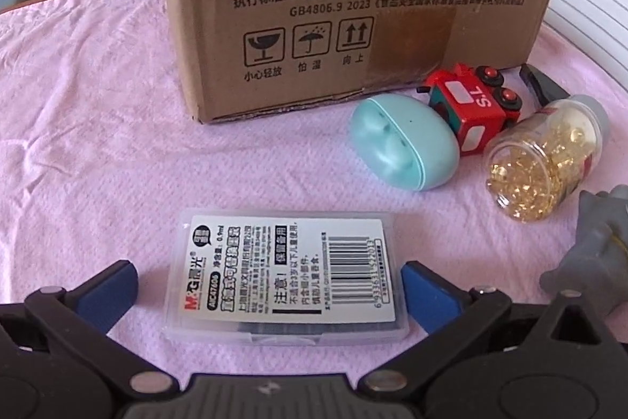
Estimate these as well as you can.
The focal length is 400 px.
Prompt: For the quickest grab of the red toy truck, should the gripper parked at the left or right edge of the picture be used?
Response: right

Prompt: With the gripper at the image centre, which of its sides is less likely to bump the red toy truck, left or right?
Response: left

